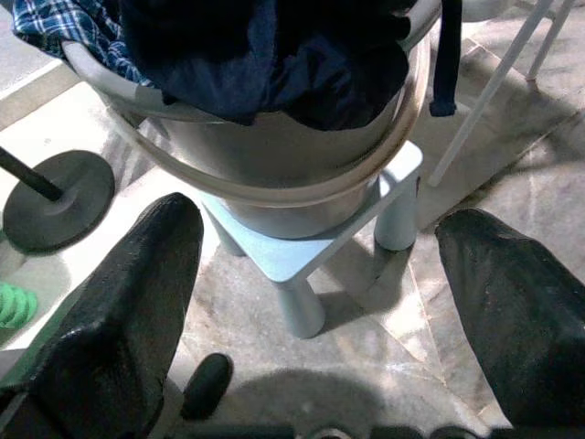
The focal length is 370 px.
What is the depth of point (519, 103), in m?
0.88
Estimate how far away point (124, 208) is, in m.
0.91
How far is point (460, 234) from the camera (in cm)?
9.1
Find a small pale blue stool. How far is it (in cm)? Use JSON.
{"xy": [287, 261], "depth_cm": 52.0}
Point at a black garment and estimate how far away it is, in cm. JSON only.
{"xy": [322, 61], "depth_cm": 19.0}
